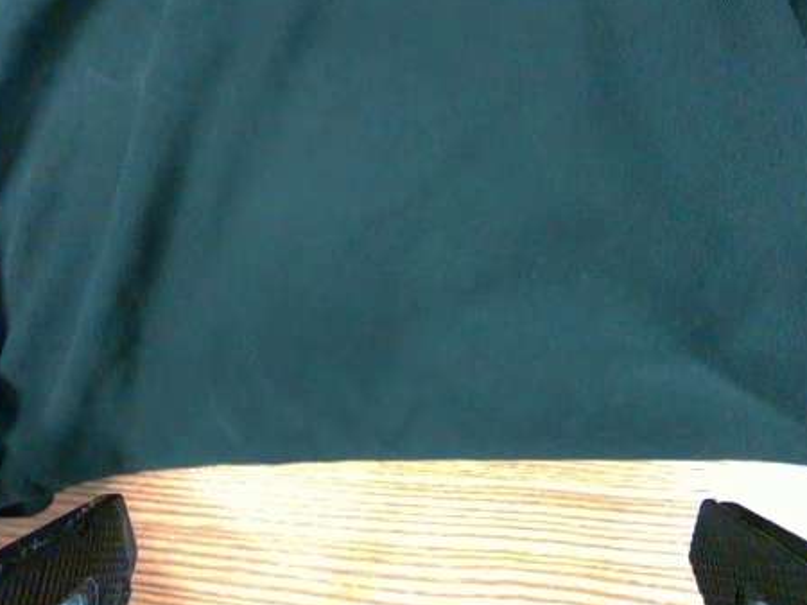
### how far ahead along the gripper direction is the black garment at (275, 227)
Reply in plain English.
Around 170 mm to go.

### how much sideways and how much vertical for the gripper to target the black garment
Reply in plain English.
Shift it 66 mm to the left and 1 mm up.

